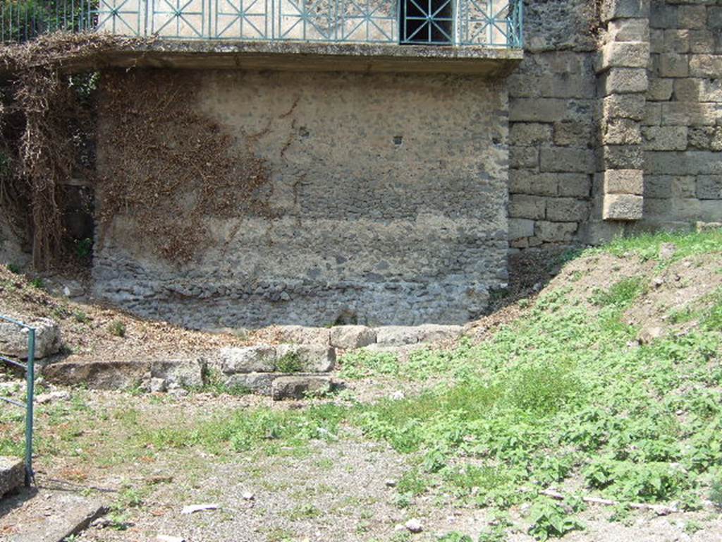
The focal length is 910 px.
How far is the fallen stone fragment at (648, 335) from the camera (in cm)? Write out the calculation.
Edge pixels: (637, 338), (663, 331)
Real span ≈ 26.6 cm
Apparent span = √((663 - 637)² + (338 - 331)²) = 27 px
Depth = focal length × real span / apparent span = 910 × 26.6 / 27 = 896.5 cm
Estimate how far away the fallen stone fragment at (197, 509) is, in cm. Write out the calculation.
Edge pixels: (180, 511), (218, 504)
Real span ≈ 22.8 cm
Apparent span = √((218 - 180)² + (511 - 504)²) = 39 px
Depth = focal length × real span / apparent span = 910 × 22.8 / 39 = 532.0 cm
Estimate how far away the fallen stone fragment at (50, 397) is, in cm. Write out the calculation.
Edge pixels: (35, 400), (70, 393)
Real span ≈ 32.3 cm
Apparent span = √((70 - 35)² + (400 - 393)²) = 36 px
Depth = focal length × real span / apparent span = 910 × 32.3 / 36 = 816.5 cm
